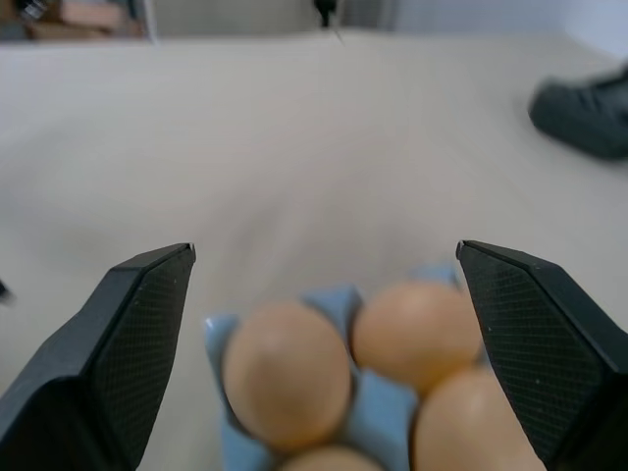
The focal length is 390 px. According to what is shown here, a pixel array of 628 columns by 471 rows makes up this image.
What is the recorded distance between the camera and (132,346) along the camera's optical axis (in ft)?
0.216

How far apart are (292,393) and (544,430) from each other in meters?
0.065

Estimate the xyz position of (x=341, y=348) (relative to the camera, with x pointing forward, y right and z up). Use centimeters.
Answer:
(12.7, 1.1, -3.7)

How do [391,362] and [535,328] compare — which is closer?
[535,328]

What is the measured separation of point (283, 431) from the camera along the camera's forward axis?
110mm

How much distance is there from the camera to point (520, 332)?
7.5 cm

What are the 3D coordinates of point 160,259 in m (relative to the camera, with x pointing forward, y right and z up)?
(0.085, -0.033, -0.005)

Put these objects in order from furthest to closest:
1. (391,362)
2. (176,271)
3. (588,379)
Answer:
1. (391,362)
2. (176,271)
3. (588,379)

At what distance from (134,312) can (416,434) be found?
93 mm

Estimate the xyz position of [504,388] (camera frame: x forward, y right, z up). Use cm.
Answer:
(8.2, 4.2, -3.3)

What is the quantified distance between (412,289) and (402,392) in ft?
0.114

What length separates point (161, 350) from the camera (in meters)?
0.078

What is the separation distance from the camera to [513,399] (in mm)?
78

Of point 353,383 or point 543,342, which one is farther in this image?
point 353,383

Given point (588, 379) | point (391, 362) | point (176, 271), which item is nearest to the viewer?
point (588, 379)

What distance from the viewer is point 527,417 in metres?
0.073

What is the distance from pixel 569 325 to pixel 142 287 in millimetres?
74

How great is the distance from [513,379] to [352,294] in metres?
0.081

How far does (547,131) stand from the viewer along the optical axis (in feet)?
1.151

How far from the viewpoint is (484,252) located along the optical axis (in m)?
0.092

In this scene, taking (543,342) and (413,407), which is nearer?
(543,342)

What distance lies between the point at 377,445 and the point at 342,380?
0.021 m

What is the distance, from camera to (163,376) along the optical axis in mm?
79
